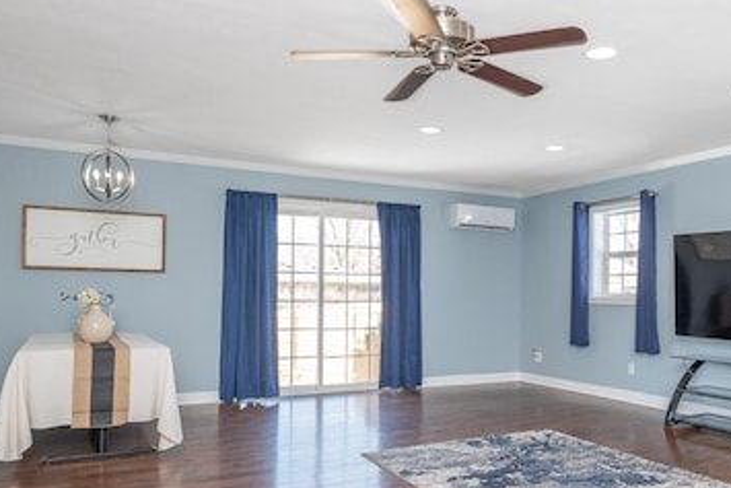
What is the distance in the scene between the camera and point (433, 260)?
7.84 metres

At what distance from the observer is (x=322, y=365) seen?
24.2 feet

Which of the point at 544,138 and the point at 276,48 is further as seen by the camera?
the point at 544,138

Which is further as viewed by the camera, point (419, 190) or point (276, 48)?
point (419, 190)

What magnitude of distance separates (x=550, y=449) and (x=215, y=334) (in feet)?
11.9

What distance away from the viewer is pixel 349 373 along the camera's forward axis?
749 centimetres

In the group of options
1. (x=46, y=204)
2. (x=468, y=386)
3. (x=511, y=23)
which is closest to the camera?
(x=511, y=23)

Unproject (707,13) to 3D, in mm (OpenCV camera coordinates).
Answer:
(1567, -1052, 3071)

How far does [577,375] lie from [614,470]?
333cm

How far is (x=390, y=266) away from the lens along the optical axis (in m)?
7.54

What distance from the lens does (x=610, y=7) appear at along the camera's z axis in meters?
3.05

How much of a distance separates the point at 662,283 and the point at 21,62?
5.37m

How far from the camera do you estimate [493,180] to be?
755 centimetres

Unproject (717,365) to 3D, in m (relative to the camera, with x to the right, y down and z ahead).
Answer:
(3.10, 1.06, 5.62)

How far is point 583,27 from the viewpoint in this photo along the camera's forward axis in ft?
10.7

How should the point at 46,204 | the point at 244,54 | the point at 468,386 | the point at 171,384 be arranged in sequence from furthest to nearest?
1. the point at 468,386
2. the point at 46,204
3. the point at 171,384
4. the point at 244,54

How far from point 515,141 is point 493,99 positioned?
1202mm

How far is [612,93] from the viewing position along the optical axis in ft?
14.1

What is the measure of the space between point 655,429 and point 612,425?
35cm

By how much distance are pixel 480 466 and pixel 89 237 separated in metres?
4.19

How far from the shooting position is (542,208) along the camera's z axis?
8.00 metres

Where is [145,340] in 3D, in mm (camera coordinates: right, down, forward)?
(-1645, 750, 5371)
